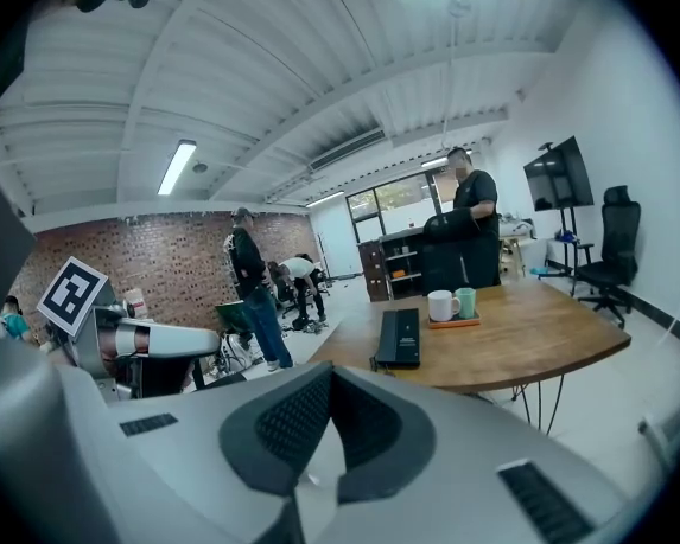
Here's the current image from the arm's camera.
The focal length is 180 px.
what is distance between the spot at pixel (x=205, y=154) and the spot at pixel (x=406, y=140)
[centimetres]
332.8cm
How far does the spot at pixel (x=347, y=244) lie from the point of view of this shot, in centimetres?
517.0cm
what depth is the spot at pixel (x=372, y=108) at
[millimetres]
1910mm
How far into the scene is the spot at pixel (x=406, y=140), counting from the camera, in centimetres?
275.5cm
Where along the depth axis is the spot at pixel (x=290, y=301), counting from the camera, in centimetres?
364.4cm
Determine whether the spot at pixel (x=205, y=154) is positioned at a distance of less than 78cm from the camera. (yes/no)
no
